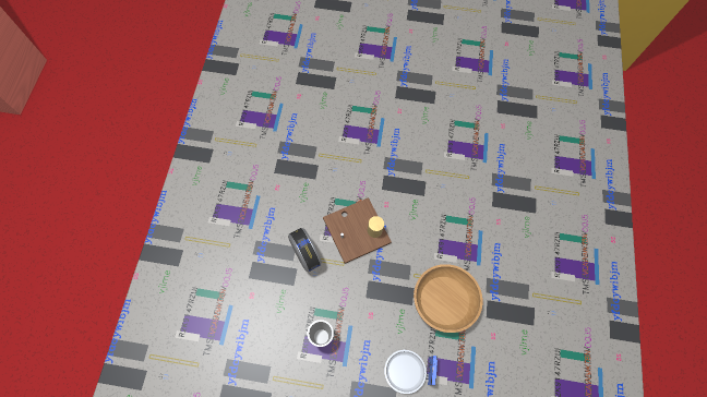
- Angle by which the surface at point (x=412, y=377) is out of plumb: 89°
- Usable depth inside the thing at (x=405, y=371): 10 mm
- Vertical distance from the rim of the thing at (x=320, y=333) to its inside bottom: 57 mm
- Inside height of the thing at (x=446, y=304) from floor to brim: 29 mm
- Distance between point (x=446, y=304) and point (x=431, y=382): 154 mm
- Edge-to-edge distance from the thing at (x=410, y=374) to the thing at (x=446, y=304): 57 mm
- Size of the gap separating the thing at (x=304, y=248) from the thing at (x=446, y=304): 188 mm
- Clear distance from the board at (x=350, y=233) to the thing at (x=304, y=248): 46 mm
